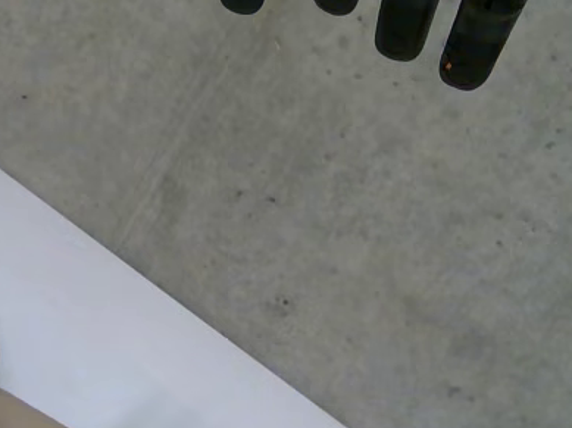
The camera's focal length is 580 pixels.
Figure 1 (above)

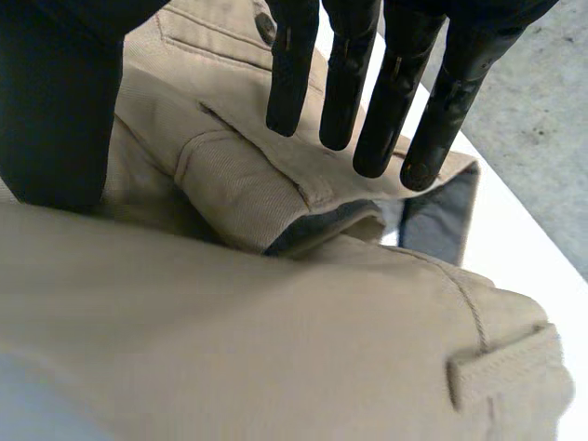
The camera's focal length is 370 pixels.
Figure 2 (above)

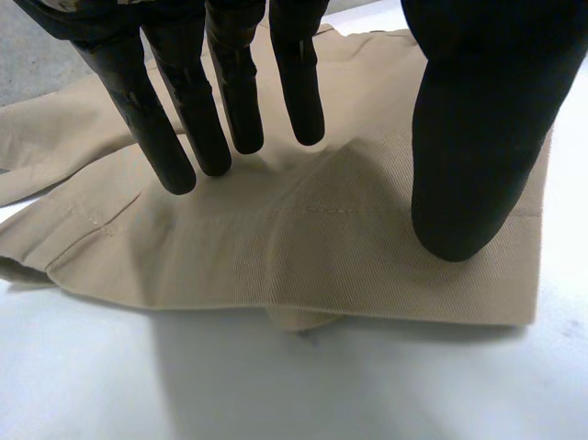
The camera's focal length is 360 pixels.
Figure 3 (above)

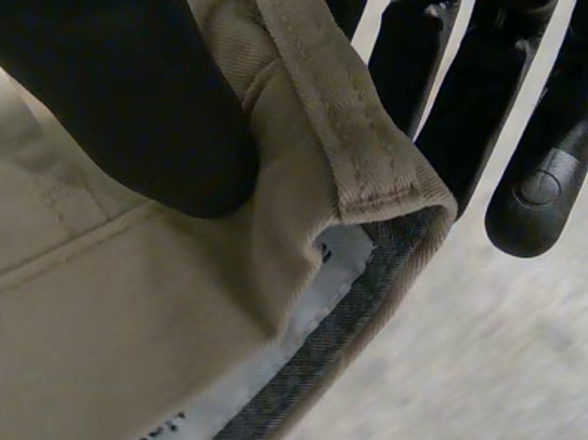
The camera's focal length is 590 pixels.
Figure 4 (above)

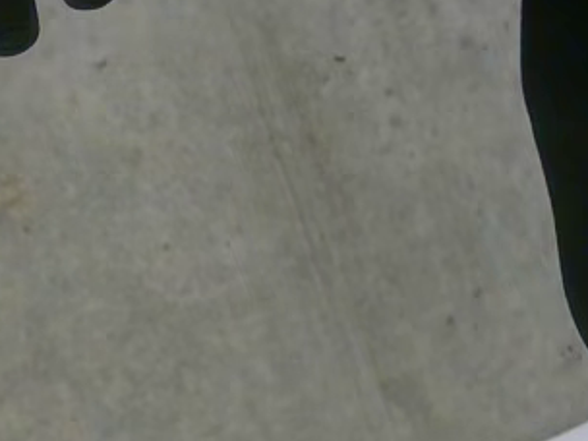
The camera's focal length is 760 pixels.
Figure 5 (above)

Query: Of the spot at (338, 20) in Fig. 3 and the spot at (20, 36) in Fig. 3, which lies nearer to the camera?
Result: For the spot at (338, 20) in Fig. 3 versus the spot at (20, 36) in Fig. 3, closer to the camera is the spot at (20, 36) in Fig. 3.
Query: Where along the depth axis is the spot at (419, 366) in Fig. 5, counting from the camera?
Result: The estimated depth of the spot at (419, 366) in Fig. 5 from the camera is 0.752 m.
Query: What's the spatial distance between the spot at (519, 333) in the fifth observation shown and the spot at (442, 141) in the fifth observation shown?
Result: The estimated distance from the spot at (442, 141) in the fifth observation shown to the spot at (519, 333) in the fifth observation shown is 0.209 m.
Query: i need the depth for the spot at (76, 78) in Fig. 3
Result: The distance between the camera and the spot at (76, 78) in Fig. 3 comes out to 0.618 m.
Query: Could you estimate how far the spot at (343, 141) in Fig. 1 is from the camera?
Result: From the look of it, the spot at (343, 141) in Fig. 1 is 0.644 m from the camera.
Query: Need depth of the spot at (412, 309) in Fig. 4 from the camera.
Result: The picture puts the spot at (412, 309) in Fig. 4 at a depth of 0.632 m.
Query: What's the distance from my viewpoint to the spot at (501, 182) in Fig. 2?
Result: The camera sees the spot at (501, 182) in Fig. 2 at a depth of 0.550 m.
